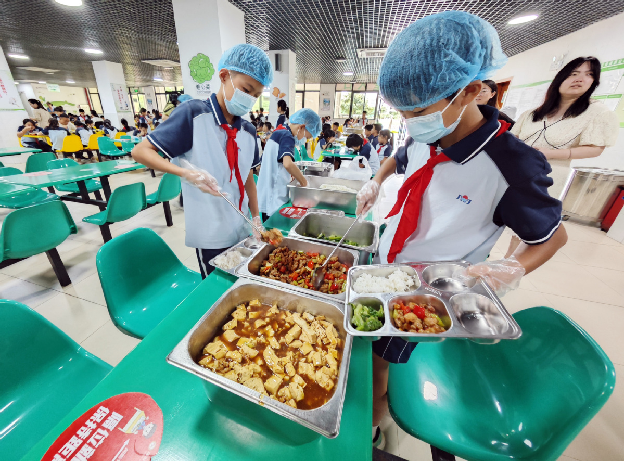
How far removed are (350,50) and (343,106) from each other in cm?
903

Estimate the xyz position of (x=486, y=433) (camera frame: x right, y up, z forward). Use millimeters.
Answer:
(788, -916, 1085)

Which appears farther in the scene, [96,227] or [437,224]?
[96,227]

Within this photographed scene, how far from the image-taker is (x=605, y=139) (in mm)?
2602

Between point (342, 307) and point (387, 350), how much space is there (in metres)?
0.36

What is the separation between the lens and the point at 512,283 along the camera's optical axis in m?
1.05

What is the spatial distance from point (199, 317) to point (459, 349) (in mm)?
1448

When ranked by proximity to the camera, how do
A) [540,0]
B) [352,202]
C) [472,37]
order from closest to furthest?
[472,37] → [352,202] → [540,0]

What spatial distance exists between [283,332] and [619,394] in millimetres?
2714

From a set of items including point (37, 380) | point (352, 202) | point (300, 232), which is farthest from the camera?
point (352, 202)

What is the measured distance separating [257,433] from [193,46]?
19.4 feet

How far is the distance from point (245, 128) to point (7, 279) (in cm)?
353

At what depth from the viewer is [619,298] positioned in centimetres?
289

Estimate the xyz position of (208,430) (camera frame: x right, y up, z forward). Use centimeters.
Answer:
(-32, -62, 75)

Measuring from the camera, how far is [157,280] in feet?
6.03

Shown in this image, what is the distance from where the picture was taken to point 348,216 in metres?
2.42

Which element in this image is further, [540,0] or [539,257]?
[540,0]

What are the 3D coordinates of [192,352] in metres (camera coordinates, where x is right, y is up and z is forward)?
(-0.45, -0.46, 0.92)

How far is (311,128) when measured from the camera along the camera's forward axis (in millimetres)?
3682

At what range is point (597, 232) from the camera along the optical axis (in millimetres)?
4562

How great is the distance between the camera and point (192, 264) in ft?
10.7

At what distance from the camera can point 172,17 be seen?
5555mm

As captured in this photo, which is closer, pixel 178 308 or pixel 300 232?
pixel 178 308
